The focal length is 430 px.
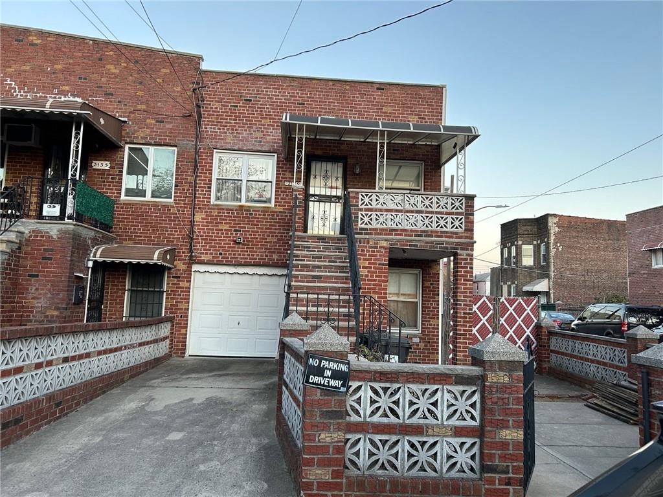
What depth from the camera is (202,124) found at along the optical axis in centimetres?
1136

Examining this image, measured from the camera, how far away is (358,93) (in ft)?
38.5

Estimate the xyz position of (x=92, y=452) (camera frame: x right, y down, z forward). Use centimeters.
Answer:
(-259, 221, 466)

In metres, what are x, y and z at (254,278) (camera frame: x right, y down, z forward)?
(-2.00, 0.79, 11.25)

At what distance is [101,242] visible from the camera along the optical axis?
10.2 m

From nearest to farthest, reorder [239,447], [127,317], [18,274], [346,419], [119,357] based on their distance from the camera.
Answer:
[346,419], [239,447], [119,357], [18,274], [127,317]

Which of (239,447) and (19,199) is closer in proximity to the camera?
(239,447)

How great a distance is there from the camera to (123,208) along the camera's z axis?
434 inches

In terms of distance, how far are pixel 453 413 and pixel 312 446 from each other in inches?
48.8

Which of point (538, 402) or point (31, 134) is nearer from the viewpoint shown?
point (538, 402)

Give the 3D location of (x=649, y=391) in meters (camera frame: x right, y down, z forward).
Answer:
(3.22, 1.45, 4.37)

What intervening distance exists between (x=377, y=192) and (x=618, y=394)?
5.77 metres

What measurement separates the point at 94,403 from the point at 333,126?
7.01m

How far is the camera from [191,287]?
11.1m

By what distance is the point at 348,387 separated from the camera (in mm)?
3699

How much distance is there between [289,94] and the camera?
38.3 feet

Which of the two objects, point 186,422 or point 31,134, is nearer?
point 186,422

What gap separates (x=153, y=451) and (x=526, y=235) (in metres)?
34.8

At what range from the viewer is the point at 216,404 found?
6.57 m

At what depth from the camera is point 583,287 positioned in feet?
107

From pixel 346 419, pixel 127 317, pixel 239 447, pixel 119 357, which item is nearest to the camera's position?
pixel 346 419

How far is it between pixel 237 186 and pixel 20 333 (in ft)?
23.6

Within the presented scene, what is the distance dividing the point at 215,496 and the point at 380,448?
1.51 meters
